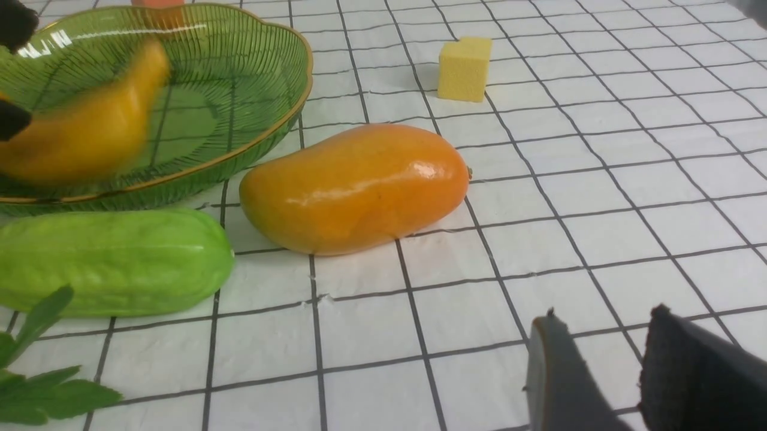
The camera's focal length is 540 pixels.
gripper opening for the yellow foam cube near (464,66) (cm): 3.7
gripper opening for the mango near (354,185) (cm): 6.3
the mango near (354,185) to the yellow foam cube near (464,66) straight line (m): 0.180
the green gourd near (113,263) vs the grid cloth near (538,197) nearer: green gourd
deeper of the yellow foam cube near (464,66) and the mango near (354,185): yellow foam cube
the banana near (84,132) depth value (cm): 31.6
